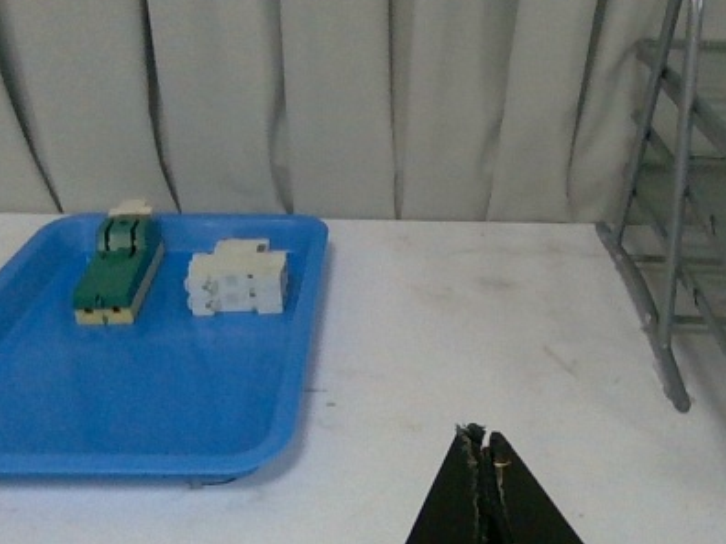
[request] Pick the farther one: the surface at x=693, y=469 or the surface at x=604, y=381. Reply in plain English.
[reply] I think the surface at x=604, y=381.
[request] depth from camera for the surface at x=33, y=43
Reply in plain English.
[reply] Approximately 662 millimeters.
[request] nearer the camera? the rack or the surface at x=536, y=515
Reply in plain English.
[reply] It's the surface at x=536, y=515.
